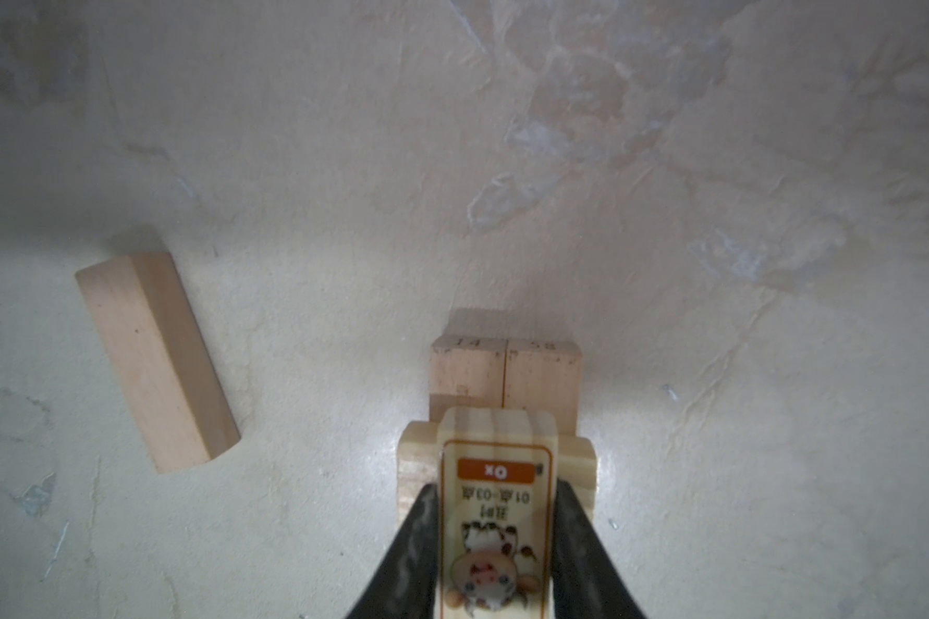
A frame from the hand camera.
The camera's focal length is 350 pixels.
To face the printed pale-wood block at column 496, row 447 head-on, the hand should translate 0.0 in to the right and 0.8 in up.
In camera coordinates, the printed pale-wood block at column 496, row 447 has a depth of 3.4 in.
